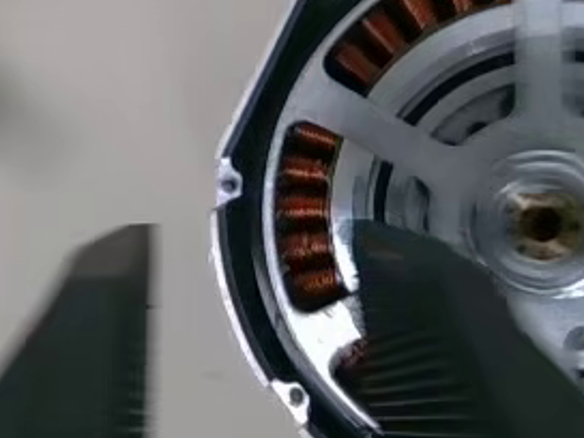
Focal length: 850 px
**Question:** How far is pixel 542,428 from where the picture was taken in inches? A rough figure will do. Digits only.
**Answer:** 3

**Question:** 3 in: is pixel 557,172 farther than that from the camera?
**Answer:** yep

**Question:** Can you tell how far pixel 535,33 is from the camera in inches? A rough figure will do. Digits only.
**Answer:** 4

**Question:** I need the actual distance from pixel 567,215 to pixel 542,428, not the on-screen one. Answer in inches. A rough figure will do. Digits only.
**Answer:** 2

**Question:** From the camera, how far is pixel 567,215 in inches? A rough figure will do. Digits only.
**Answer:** 5

